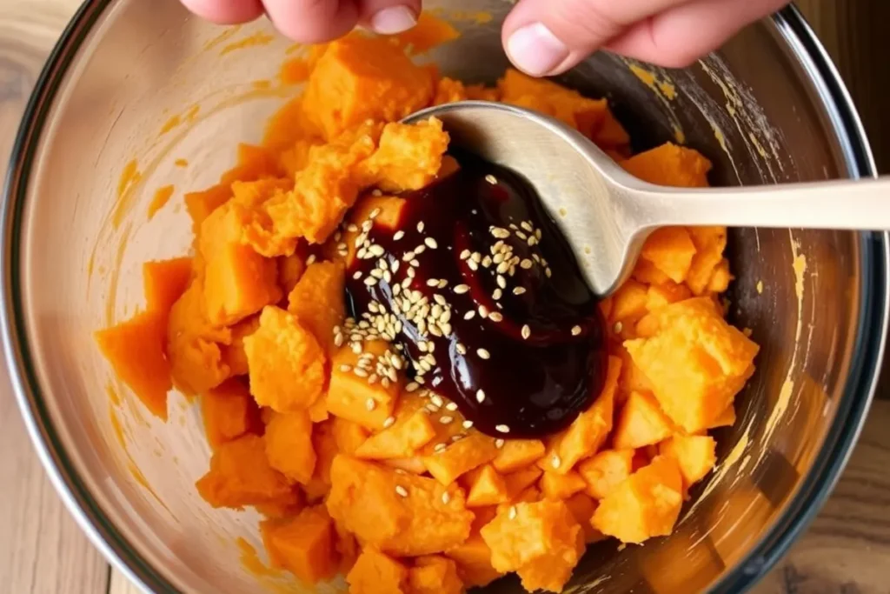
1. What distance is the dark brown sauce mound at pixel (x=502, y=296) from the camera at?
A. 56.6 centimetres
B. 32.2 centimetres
B. 32.2 centimetres
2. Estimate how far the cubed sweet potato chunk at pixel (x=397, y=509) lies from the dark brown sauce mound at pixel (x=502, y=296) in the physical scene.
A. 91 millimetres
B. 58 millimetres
B. 58 millimetres
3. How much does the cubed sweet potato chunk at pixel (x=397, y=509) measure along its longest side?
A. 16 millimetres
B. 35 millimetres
B. 35 millimetres
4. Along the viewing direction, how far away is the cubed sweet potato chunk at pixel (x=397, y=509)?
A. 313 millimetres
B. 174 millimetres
A. 313 millimetres
